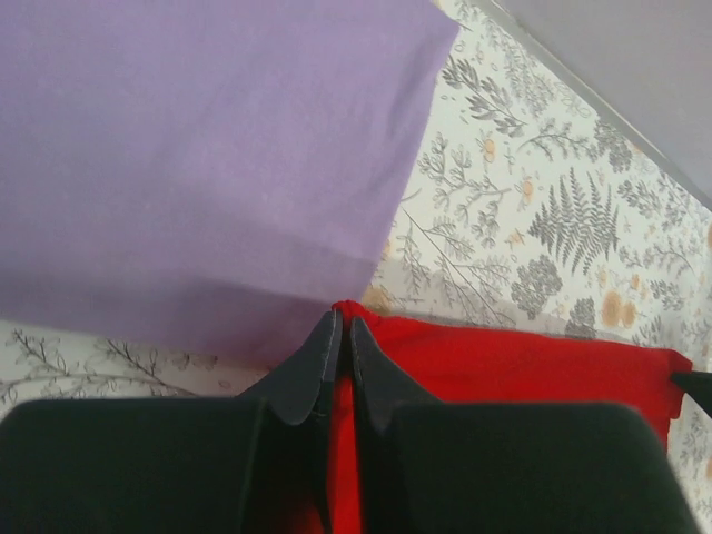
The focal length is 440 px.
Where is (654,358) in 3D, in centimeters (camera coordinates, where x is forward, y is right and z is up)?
(47.5, 33.9, -9.7)

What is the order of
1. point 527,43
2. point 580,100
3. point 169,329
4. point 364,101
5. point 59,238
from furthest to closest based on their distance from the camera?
point 580,100
point 527,43
point 364,101
point 169,329
point 59,238

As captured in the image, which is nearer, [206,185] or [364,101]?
[206,185]

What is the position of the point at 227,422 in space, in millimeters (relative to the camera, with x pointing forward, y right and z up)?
(32, -9, -11)

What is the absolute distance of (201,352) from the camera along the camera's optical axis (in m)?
0.21

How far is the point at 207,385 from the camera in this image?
0.745ft

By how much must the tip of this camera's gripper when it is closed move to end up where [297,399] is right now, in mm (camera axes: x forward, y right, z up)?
(-72, -7, -5)

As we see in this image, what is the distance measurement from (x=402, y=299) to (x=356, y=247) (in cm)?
6.9

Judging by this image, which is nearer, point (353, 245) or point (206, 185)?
point (206, 185)

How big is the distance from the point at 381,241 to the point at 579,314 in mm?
277

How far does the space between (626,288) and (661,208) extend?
0.395 feet

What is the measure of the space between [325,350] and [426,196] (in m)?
0.22

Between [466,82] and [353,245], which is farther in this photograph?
[466,82]

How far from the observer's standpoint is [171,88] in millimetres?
192

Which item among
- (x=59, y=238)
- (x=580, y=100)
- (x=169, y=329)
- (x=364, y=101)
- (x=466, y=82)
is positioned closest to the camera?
(x=59, y=238)

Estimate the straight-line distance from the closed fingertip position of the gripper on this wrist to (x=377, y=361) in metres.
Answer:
0.05

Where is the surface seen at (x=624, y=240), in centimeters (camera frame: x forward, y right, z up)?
(46.7, 30.0, 3.3)

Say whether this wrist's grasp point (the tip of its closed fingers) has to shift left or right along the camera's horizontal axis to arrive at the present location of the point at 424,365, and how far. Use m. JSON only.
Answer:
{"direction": "right", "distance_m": 0.048}

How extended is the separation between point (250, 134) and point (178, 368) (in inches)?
4.81

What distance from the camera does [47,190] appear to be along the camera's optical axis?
6.64 inches

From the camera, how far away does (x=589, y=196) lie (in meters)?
0.42

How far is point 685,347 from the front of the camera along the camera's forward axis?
0.58 meters

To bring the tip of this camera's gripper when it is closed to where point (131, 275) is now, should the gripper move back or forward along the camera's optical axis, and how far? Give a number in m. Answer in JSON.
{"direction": "forward", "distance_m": 0.035}

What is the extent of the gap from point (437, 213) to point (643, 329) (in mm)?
361

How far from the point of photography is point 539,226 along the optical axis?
379mm

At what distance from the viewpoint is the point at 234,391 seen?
23.5 centimetres

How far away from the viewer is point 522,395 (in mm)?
328
